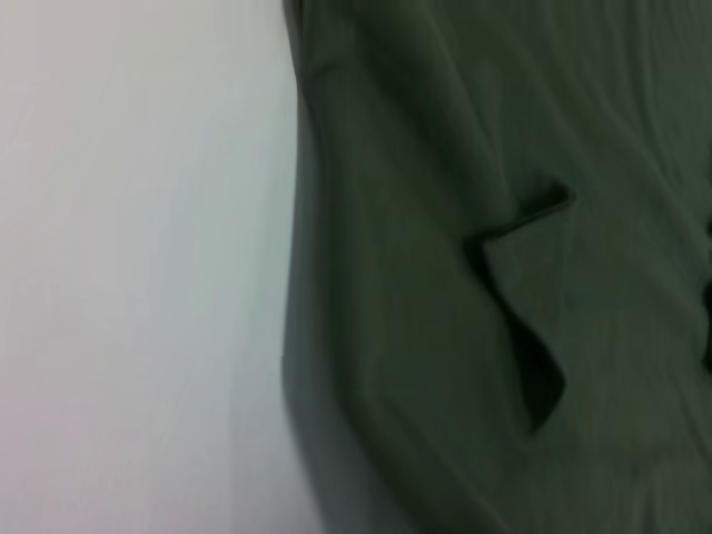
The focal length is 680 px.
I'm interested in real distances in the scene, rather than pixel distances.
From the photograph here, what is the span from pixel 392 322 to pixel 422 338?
1.5 cm

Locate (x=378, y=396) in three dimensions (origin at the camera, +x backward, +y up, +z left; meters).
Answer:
(-0.199, -0.037, -0.009)

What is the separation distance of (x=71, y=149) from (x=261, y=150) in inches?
2.12

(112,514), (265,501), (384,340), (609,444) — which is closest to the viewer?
(112,514)

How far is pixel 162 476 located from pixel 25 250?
0.06 meters

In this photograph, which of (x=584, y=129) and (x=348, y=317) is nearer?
(x=348, y=317)

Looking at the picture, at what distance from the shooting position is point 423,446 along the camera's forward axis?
0.21 metres

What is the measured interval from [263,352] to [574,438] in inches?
6.02

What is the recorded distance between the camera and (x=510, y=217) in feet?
0.84

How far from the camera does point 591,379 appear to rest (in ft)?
0.96

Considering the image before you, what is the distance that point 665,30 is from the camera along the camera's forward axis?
1.438ft

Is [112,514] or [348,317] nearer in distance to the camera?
[112,514]

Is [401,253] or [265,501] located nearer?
[265,501]

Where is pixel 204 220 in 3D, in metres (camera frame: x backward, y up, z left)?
(-0.175, 0.013, 0.037)

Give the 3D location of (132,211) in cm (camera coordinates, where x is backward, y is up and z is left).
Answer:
(-16.2, 1.4, 5.1)

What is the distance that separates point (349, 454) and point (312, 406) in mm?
19

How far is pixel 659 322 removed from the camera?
35.1 centimetres

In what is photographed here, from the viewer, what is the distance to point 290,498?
0.18 m

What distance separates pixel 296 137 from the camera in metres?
0.20

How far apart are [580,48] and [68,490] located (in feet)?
1.03

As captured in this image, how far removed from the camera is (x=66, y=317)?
0.480 ft

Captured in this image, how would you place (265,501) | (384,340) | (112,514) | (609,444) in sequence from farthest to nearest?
(609,444), (384,340), (265,501), (112,514)

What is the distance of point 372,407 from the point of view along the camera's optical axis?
196 mm
